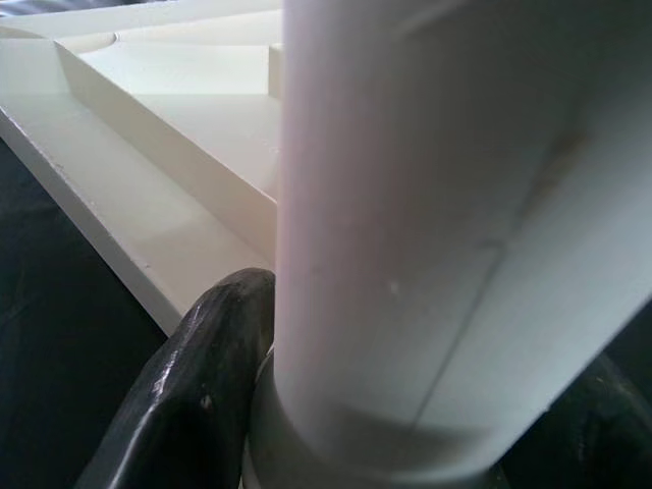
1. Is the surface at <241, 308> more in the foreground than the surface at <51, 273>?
yes
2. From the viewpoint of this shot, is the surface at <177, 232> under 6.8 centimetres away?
no
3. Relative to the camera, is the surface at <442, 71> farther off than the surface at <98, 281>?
no
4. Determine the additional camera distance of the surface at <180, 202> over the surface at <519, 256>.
about 12.3 centimetres
